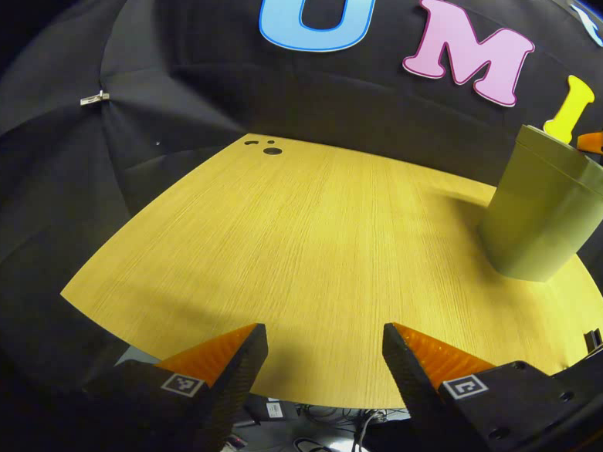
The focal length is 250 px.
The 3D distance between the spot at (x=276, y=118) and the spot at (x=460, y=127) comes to 54.3 centimeters.
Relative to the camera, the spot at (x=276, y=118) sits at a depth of 67.5 centimeters.
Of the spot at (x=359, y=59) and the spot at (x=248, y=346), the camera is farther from the spot at (x=359, y=59).
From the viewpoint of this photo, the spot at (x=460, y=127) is 54.0 centimeters away.
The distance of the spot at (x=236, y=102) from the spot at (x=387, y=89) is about 44.1 centimeters.
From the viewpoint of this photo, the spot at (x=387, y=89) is 53.0 centimeters away.
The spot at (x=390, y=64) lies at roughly 47.4 centimeters from the camera.
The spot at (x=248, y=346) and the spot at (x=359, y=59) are 69.1 centimeters apart.
